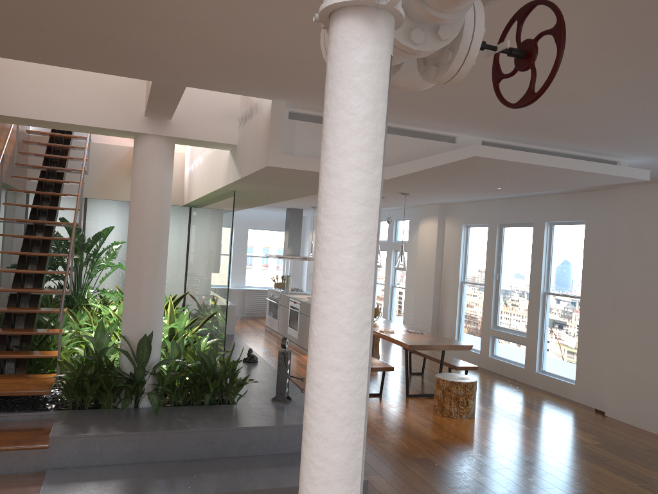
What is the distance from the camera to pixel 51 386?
4.46 metres

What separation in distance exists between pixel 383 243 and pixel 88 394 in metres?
9.14

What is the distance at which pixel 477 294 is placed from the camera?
9.58 meters

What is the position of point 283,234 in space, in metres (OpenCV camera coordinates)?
(-1.15, -0.31, 14.26)

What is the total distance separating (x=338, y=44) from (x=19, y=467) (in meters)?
3.95

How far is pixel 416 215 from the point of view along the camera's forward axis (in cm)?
1158

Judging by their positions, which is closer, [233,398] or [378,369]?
[233,398]

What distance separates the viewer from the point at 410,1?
3.49 ft

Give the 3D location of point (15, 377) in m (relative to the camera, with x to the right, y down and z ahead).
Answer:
(-2.56, 1.06, 4.64)

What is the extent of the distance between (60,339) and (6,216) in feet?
11.5

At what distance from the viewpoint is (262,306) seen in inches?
550

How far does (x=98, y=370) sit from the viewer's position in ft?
15.3

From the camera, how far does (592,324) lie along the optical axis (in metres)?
7.15

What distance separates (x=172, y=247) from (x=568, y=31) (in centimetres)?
744

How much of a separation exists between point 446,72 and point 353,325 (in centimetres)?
71

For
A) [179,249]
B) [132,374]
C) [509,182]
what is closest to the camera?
[132,374]

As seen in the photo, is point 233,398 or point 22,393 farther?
point 233,398

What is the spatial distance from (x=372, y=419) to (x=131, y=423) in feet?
8.67

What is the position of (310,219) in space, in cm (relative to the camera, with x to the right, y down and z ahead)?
(-44, -66, 1379)

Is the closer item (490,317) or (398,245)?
(490,317)

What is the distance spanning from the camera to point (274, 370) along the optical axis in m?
6.28

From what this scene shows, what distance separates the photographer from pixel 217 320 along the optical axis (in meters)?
6.06

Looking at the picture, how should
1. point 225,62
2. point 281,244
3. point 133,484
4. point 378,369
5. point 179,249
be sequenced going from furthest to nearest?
point 281,244 > point 179,249 > point 378,369 > point 133,484 > point 225,62
